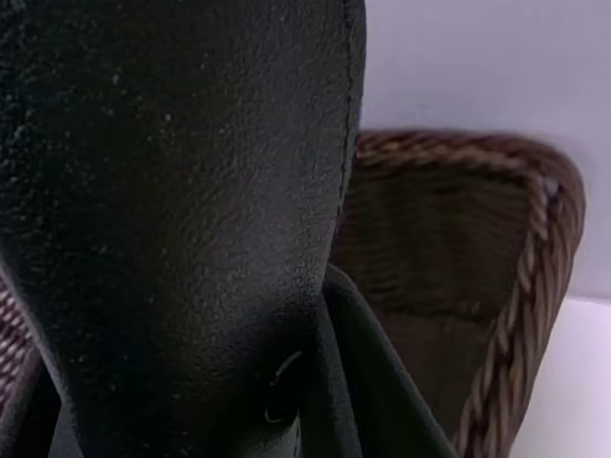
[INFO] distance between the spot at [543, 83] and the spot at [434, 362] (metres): 0.143
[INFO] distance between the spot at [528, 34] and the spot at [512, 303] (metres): 0.088
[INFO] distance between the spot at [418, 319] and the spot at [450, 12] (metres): 0.164
